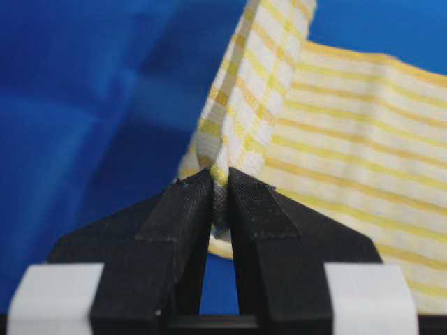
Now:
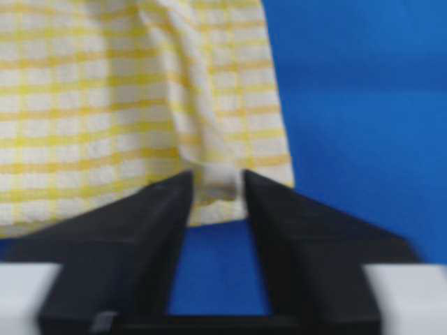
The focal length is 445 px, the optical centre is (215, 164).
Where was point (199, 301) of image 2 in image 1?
out of view
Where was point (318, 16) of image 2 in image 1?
out of view
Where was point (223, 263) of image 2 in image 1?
out of view
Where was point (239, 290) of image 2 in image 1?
out of view
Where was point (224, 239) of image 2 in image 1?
out of view
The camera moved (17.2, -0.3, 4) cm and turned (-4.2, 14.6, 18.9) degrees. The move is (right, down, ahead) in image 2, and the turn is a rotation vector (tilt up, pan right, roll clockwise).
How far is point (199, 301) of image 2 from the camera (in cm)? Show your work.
Same point in image 1: out of view, so can't triangulate
Depth ~ 18.1 cm
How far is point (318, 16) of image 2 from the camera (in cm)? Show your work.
Same point in image 1: out of view, so can't triangulate
Depth ~ 23.3 cm
